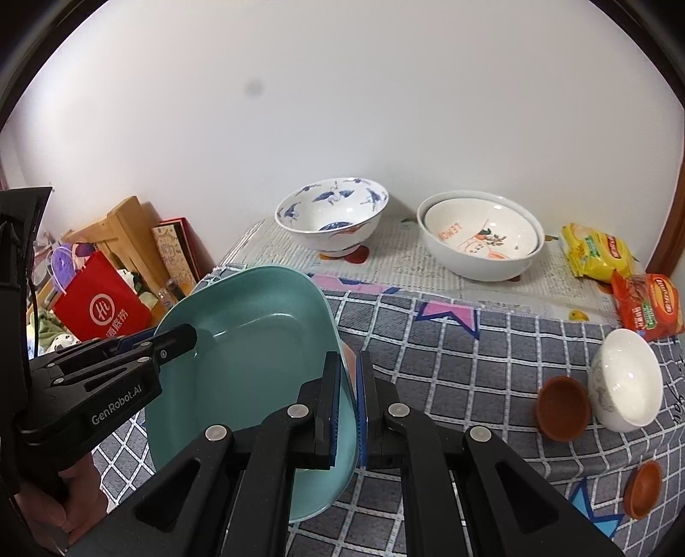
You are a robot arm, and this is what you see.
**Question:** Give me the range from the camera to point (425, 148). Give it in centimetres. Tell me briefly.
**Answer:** Point (425, 148) sits 39.0 centimetres from the camera.

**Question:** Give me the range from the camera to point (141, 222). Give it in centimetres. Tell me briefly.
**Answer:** Point (141, 222) sits 62.4 centimetres from the camera.

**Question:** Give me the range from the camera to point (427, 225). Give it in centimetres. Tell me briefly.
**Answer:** Point (427, 225) sits 38.0 centimetres from the camera.

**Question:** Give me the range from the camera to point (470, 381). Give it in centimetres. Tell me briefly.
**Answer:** Point (470, 381) sits 24.9 centimetres from the camera.

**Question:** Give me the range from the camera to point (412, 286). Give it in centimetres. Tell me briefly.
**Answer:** Point (412, 286) sits 36.1 centimetres from the camera.

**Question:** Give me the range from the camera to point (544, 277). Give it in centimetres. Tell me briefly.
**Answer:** Point (544, 277) sits 33.1 centimetres from the camera.

